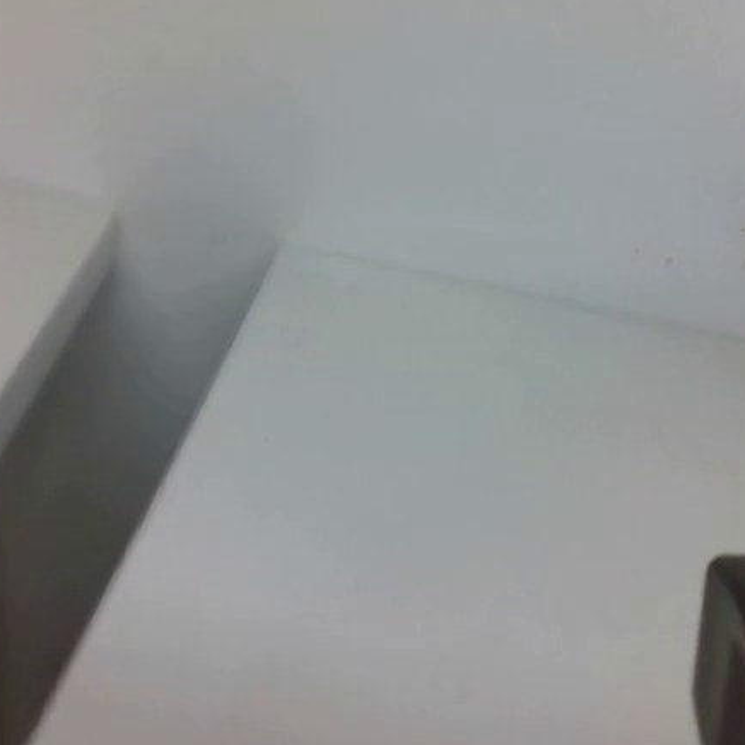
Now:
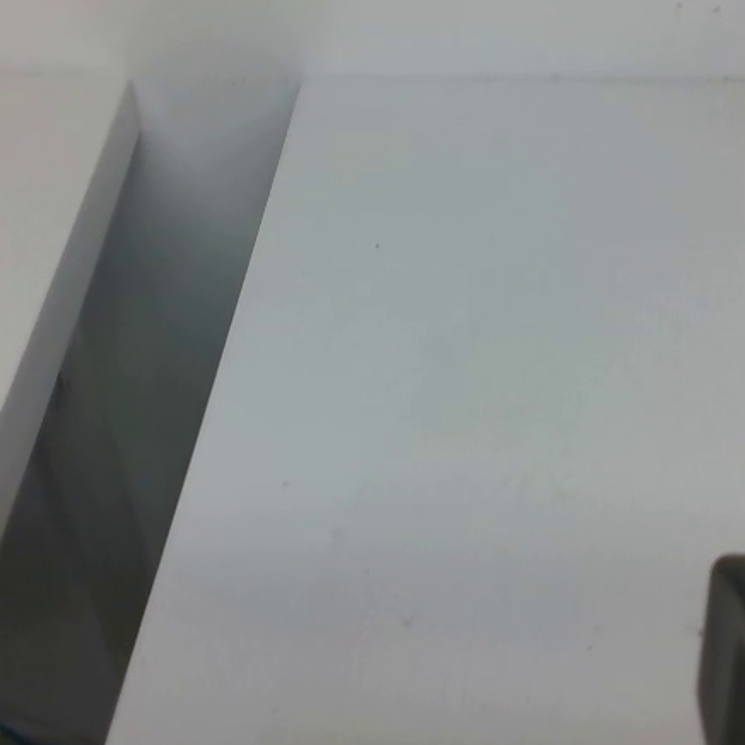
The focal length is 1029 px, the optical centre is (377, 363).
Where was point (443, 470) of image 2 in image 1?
[362, 653]
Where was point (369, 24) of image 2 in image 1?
[354, 211]
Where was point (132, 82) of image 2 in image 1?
[117, 218]
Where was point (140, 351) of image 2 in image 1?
[61, 475]
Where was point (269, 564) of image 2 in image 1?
[172, 723]
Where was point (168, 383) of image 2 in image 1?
[81, 513]
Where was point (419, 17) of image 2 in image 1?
[401, 214]
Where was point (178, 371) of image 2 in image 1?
[94, 502]
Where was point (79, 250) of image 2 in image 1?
[35, 368]
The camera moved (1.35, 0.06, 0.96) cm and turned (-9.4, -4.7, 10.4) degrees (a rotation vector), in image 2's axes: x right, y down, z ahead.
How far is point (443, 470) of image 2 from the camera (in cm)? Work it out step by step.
Same point in image 1: (362, 653)
Lens distortion: small
Corrected for the turn = (362, 653) rotated by (9.4, 4.7, -10.4) degrees = (482, 469)
Parallax in x = 482 - 443 = 39 px
Pixels from centre = 482 - 377 = 105 px
Depth = (focal length × move right - pixels from centre × move ahead) / parallax = (1029 × 1.35 - 105 × 0.96) / 39 = (1389.15 - 100.8) / 39 = 1288.35 / 39 = 33.0 cm
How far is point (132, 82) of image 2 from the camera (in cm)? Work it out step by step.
Same point in image 1: (117, 218)
Lens distortion: small
Corrected for the turn = (117, 218) rotated by (9.4, 4.7, -10.4) degrees = (160, 89)
Parallax in x = 160 - 132 = 28 px
Pixels from centre = 160 - 377 = -217 px
Depth = (focal length × move right - pixels from centre × move ahead) / parallax = (1029 × 1.35 - (-217) × 0.96) / 28 = (1389.15 - (-208.32)) / 28 = 1597.47 / 28 = 57.1 cm
